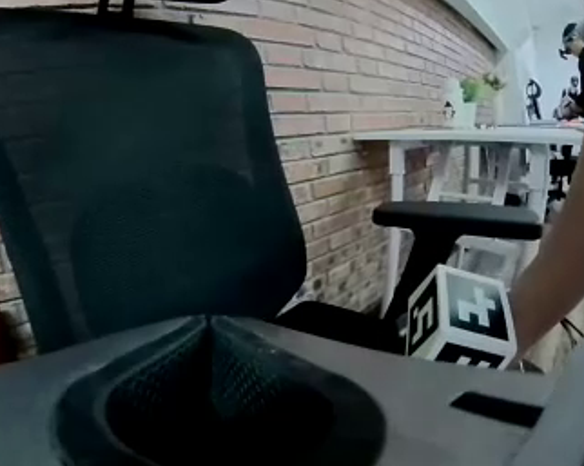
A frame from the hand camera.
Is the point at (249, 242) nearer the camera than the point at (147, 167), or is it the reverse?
The point at (147, 167)
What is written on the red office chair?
The office chair is black, with no visible writing.
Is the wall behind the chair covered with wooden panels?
No, the wall is made of brick.
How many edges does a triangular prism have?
Nine edges
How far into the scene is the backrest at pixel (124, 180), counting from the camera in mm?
321 mm
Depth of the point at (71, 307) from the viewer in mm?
275 mm
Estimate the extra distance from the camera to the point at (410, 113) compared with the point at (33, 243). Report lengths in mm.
989 mm
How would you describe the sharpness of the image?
The image is somewhat soft and lacks fine detail.
